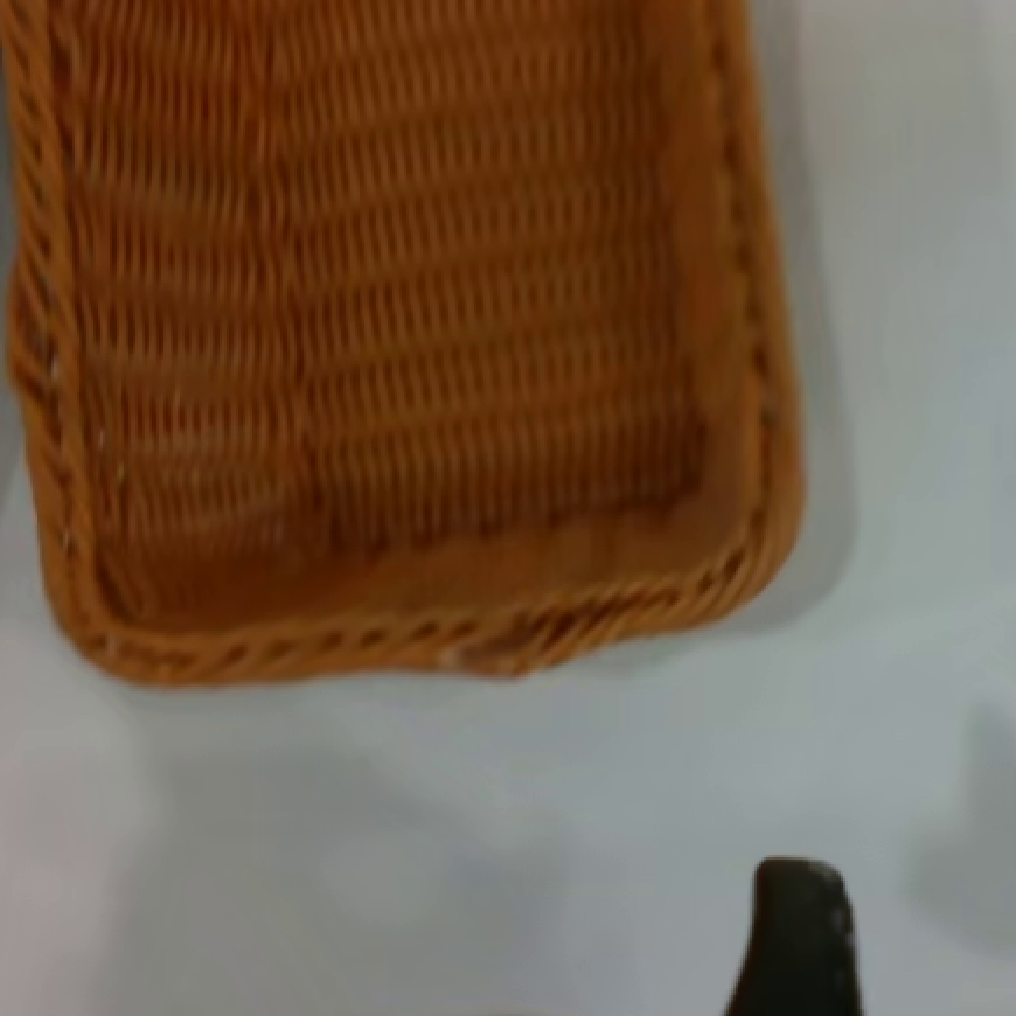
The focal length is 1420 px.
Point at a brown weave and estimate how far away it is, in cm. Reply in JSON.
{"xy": [402, 349], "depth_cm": 43.7}
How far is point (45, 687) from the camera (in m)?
0.465
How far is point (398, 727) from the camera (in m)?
0.437
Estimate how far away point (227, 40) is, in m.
0.454
